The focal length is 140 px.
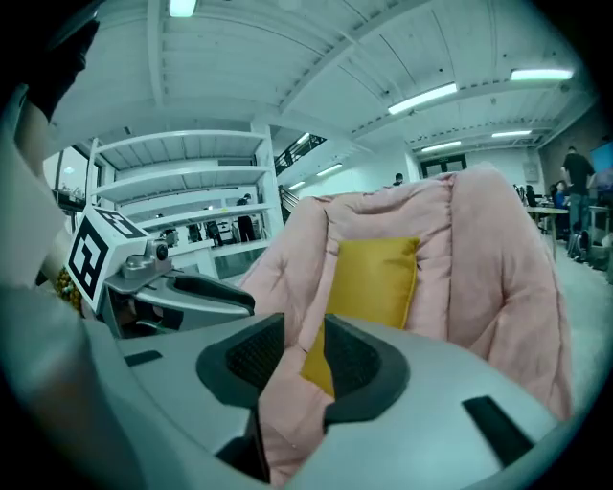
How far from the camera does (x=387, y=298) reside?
0.231 meters

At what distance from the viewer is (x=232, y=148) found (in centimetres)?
160.8

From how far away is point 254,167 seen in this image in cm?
146.8

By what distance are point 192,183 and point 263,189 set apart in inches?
37.31

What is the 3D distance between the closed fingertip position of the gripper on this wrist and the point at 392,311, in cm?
20.7

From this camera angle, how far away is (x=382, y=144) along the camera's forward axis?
3.721 metres

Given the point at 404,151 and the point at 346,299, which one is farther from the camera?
the point at 404,151

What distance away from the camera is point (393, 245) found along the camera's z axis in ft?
0.889

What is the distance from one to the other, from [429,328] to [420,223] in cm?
23.4

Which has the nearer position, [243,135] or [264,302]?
[264,302]

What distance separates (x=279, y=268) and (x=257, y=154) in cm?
209.5

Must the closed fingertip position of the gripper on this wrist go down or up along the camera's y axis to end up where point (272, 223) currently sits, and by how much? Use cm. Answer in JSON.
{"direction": "up", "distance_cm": 34.0}

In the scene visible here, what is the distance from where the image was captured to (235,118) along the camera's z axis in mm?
1823

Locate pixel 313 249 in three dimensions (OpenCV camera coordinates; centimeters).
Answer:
(2.6, 1.9, 45.4)

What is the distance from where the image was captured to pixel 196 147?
4.368 feet

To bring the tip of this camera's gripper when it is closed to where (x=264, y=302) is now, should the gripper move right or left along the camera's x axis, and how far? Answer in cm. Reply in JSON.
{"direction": "left", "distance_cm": 9.9}

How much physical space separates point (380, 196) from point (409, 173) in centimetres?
456.6

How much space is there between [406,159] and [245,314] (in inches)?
199.10

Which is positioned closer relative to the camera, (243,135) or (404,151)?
(243,135)

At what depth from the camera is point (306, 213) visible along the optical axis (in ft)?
1.651

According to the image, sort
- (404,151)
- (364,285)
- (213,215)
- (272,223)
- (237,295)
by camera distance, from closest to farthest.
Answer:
(237,295), (364,285), (213,215), (272,223), (404,151)

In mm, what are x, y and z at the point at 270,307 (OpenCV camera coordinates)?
(-91, 169, 357)

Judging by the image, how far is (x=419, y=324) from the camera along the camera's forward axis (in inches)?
9.09

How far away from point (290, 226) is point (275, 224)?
167.3 centimetres

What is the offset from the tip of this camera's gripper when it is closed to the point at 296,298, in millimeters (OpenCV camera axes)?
(-19, 107, 300)

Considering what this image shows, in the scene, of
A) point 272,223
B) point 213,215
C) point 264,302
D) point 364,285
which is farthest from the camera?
point 272,223

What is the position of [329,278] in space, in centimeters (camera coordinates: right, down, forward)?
(7.4, 10.4, 42.4)
